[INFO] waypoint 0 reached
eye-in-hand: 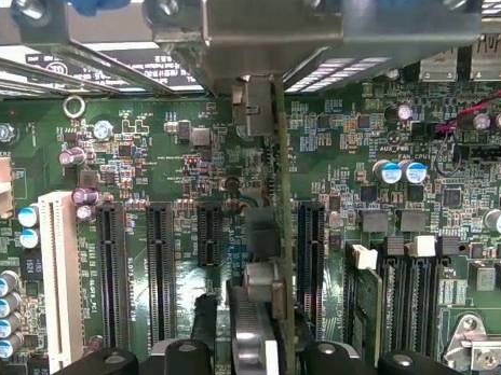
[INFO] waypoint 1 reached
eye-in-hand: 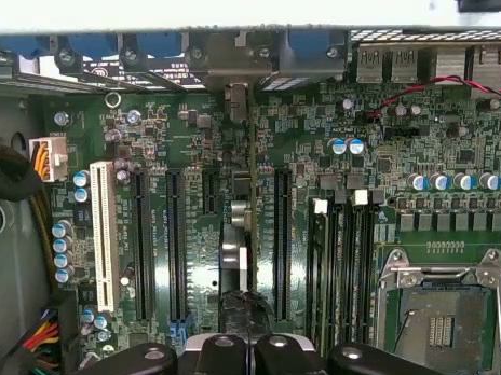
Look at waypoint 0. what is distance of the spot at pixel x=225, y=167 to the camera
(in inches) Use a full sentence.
Relative to the camera, the spot at pixel x=225, y=167 sits at a depth of 6.8 inches.

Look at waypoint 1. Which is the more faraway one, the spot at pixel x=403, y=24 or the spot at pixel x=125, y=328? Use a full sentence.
Given the spot at pixel x=403, y=24 and the spot at pixel x=125, y=328, the farther one from the lens is the spot at pixel x=125, y=328.

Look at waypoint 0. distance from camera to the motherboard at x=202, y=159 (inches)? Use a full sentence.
From the lens, the motherboard at x=202, y=159 is about 6.8 inches away.

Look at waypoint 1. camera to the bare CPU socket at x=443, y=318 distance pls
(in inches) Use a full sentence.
The distance between the camera and the bare CPU socket at x=443, y=318 comes out to 10.3 inches.

